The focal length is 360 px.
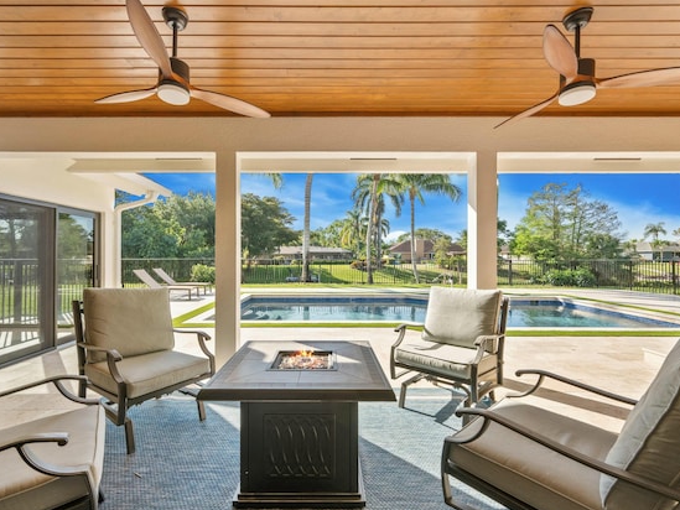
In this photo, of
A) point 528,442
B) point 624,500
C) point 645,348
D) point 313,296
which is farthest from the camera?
point 313,296

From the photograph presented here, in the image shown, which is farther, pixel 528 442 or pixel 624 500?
pixel 528 442

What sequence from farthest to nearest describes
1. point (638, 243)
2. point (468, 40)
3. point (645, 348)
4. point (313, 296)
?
1. point (638, 243)
2. point (313, 296)
3. point (645, 348)
4. point (468, 40)

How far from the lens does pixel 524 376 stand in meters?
3.82

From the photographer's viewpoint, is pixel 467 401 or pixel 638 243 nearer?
pixel 467 401

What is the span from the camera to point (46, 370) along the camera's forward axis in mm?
3782

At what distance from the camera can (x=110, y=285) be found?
6.08 m

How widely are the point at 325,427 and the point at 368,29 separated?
2391 mm

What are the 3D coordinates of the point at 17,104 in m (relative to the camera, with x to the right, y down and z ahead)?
(-3.09, -1.44, 3.31)

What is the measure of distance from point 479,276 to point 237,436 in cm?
272

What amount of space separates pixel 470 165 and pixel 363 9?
7.55 feet

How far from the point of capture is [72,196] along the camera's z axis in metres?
5.01

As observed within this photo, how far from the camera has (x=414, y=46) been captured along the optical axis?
98.4 inches

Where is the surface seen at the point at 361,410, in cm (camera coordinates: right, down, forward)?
(17, 128, 301)

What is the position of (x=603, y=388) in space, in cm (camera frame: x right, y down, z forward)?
(244, 124, 350)

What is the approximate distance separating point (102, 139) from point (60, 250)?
7.13ft

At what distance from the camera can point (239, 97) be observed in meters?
3.24

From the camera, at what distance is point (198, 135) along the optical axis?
11.9ft

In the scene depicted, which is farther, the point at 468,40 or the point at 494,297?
the point at 494,297

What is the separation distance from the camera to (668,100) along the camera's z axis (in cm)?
349

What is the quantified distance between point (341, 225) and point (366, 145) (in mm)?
13018

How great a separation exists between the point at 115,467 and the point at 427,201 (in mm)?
15288

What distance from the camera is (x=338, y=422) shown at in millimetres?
1910
